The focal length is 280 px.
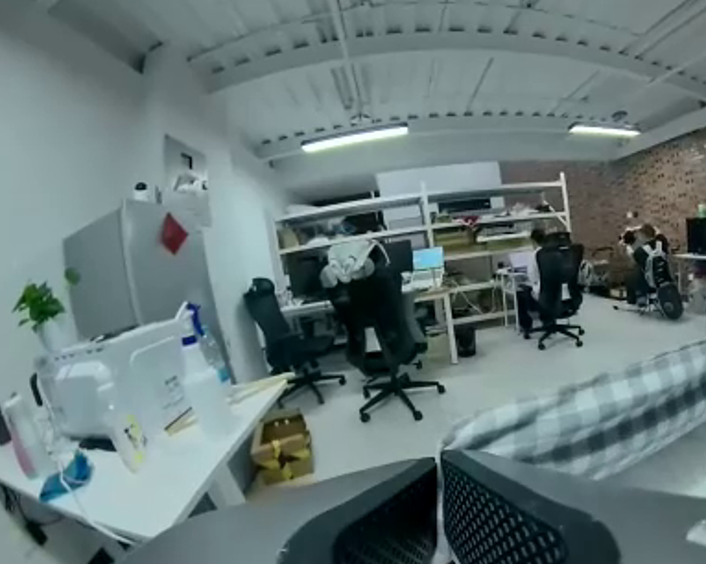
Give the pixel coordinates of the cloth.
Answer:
(660,387)

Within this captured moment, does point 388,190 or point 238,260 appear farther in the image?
point 388,190

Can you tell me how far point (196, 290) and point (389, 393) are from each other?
1.401m

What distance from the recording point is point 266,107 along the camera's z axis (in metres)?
2.757

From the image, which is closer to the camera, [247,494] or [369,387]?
[247,494]

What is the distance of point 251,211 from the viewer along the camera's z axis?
3163mm

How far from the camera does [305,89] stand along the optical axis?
2533 millimetres

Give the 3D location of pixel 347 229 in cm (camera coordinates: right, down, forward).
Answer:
(-8.1, -67.2, 360.1)

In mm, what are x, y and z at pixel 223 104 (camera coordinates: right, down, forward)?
(-1239, -1613, 2361)

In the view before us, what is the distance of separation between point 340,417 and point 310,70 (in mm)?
2893

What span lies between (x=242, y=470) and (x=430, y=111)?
12.724 ft

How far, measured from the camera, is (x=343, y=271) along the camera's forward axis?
1522mm

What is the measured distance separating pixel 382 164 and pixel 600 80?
2915mm

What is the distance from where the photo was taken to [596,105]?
2.415 metres

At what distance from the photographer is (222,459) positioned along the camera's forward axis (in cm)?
47.4

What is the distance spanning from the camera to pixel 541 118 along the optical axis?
2.966 metres

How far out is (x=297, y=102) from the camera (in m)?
2.739

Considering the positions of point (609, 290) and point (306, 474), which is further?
point (609, 290)
